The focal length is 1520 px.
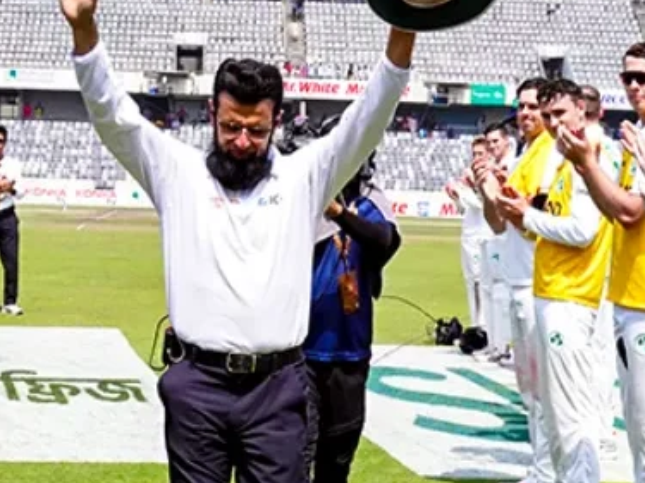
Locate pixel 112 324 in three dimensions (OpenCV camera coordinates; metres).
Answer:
(-2.33, 0.92, 16.80)

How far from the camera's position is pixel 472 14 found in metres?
5.00

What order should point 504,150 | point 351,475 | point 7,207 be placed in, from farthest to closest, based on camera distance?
1. point 7,207
2. point 504,150
3. point 351,475

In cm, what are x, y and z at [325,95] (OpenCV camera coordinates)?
(11, -513, 5375)

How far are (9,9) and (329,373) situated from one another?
5512 centimetres

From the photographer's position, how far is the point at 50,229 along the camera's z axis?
36.1 m

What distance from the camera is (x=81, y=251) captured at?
2875 cm

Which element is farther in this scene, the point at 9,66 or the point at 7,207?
the point at 9,66

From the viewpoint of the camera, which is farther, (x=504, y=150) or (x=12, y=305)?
(x=12, y=305)

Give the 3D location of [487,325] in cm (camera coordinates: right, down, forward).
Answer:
(161, 82, 1501)

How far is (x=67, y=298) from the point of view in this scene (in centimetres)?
1963

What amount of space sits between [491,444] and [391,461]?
3.39 ft

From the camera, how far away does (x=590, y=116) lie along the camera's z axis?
775 cm

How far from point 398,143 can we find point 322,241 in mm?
47983

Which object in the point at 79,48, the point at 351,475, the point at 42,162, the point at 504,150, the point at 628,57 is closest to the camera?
the point at 79,48

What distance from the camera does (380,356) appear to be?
14691mm

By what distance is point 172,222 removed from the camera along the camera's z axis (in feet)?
17.0

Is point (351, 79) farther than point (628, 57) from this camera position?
Yes

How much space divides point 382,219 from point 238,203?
181cm

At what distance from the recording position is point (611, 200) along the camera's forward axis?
6219mm

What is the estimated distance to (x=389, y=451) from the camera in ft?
33.0

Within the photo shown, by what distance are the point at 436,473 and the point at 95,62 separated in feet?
16.8

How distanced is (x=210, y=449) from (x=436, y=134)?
51.8 metres
